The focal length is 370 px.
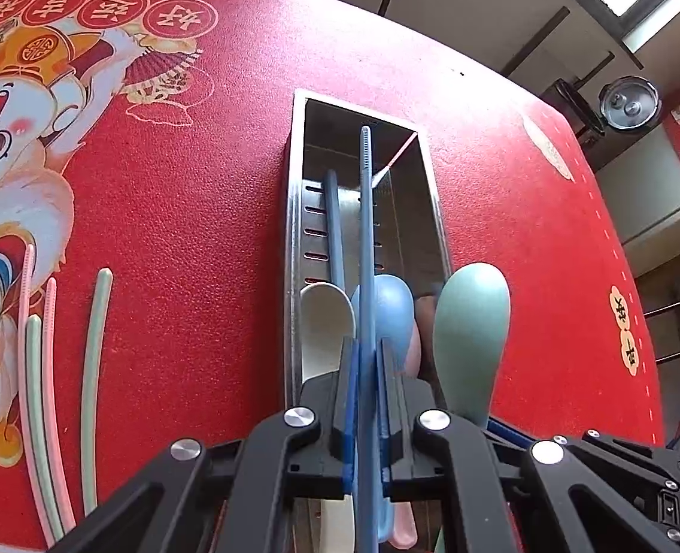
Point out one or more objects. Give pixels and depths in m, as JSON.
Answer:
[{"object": "blue chopstick", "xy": [365, 226], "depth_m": 0.156}, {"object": "white spoon", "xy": [326, 316], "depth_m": 0.185}, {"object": "blue spoon", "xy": [396, 301], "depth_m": 0.197}, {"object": "steel tray", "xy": [296, 214], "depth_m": 0.174}, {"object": "red tablecloth", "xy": [176, 190], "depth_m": 0.197}]

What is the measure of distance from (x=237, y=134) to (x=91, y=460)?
0.213 metres

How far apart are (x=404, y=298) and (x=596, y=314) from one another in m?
0.272

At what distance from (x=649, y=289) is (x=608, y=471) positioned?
7.642 feet

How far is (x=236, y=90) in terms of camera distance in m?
0.244

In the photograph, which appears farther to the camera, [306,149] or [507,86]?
[507,86]

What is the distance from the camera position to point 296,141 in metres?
0.192

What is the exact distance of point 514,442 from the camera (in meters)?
0.128

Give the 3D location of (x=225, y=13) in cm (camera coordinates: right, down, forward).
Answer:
(-11.7, -25.0, 27.8)

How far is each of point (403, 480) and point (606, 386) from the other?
0.345m

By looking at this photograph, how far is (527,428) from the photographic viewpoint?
0.757 feet

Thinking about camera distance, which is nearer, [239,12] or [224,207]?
[224,207]

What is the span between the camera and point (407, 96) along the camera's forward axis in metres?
0.330

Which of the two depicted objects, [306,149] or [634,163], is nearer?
[306,149]

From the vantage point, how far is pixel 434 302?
0.204 meters

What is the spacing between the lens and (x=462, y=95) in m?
0.382

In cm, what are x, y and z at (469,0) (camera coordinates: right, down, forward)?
(41.7, -91.1, 91.3)

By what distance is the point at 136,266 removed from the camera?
0.564 ft
